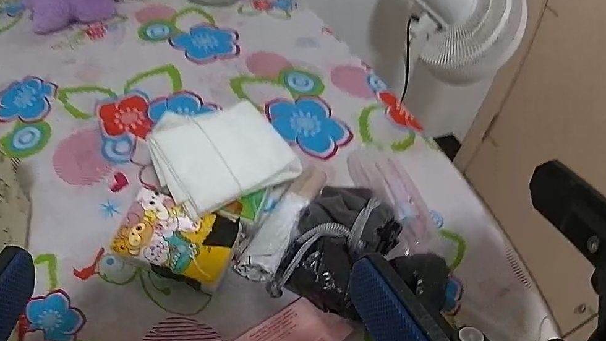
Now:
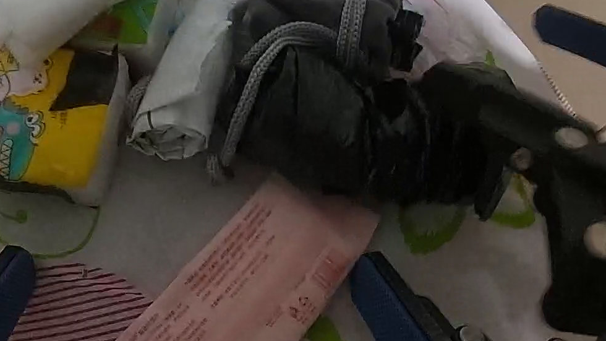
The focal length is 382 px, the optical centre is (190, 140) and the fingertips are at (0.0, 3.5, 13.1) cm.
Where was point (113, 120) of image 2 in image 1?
[230, 256]
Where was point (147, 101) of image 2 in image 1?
[249, 250]
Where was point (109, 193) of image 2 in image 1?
[218, 290]
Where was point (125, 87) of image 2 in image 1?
[239, 240]
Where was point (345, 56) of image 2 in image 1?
[351, 245]
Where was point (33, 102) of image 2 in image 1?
[192, 237]
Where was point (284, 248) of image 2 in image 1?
[299, 331]
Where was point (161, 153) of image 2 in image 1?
[249, 276]
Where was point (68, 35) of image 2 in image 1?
[217, 208]
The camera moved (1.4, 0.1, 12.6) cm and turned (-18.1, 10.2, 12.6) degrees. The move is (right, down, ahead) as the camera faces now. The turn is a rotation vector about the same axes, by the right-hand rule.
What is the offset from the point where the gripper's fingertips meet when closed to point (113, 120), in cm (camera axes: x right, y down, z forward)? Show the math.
Match in image 1: (230, 256)
Lens distortion: too large to triangulate
Depth ≈ 11.3 cm
Right of the camera = (x − centre x) × depth ÷ focal length = (113 − 190) × 11.3 ÷ 382 = -2.3 cm
Down from the camera = (y − centre y) × depth ÷ focal length = (120 − 140) × 11.3 ÷ 382 = -0.6 cm
Offset = (right, down, depth) − fingertips = (-2.3, -0.6, 11.3) − (0.0, 3.5, 13.1) = (-2.3, -4.1, -1.8) cm
Would the fingertips close on that exact spot? no
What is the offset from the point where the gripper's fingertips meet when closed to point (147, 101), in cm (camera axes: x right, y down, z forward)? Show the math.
Match in image 1: (249, 250)
Lens distortion: too large to triangulate
Depth ≈ 11.1 cm
Right of the camera = (x − centre x) × depth ÷ focal length = (147 − 190) × 11.1 ÷ 382 = -1.2 cm
Down from the camera = (y − centre y) × depth ÷ focal length = (101 − 140) × 11.1 ÷ 382 = -1.1 cm
Offset = (right, down, depth) − fingertips = (-1.2, -1.1, 11.1) − (0.0, 3.5, 13.1) = (-1.2, -4.6, -2.0) cm
Would the fingertips close on that exact spot? no
